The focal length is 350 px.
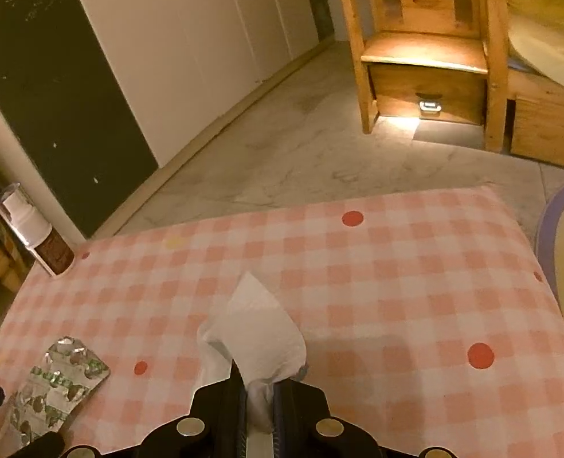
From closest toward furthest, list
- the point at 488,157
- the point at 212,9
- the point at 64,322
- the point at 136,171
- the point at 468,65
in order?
the point at 64,322, the point at 468,65, the point at 488,157, the point at 136,171, the point at 212,9

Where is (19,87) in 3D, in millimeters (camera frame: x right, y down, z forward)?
(-671, -399, 684)

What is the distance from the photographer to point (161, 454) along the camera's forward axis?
0.201 ft

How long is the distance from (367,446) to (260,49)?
1.772 m

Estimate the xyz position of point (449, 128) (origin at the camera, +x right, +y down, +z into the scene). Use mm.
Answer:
(584, -363, 1109)

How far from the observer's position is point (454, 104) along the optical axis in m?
1.068

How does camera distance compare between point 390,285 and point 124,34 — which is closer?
point 390,285

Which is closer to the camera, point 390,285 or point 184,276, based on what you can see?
point 390,285

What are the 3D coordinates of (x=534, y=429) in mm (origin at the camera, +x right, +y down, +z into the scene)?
(122, 88, 114)

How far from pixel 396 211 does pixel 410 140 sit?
973 mm

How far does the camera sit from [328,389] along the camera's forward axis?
158 millimetres

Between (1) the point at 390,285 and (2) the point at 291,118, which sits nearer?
(1) the point at 390,285

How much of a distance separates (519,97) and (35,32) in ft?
4.414

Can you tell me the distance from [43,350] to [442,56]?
118.3 centimetres

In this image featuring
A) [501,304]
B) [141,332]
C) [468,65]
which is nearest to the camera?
[501,304]

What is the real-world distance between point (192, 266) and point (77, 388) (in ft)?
0.389

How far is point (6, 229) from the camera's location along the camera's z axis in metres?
0.984

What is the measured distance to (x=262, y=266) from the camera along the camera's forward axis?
0.231 m

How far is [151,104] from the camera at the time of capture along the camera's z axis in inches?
43.25

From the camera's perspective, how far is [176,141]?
1244 mm

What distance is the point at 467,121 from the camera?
108.5cm

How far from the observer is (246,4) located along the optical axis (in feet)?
4.642

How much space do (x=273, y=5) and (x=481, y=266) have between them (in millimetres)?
1844
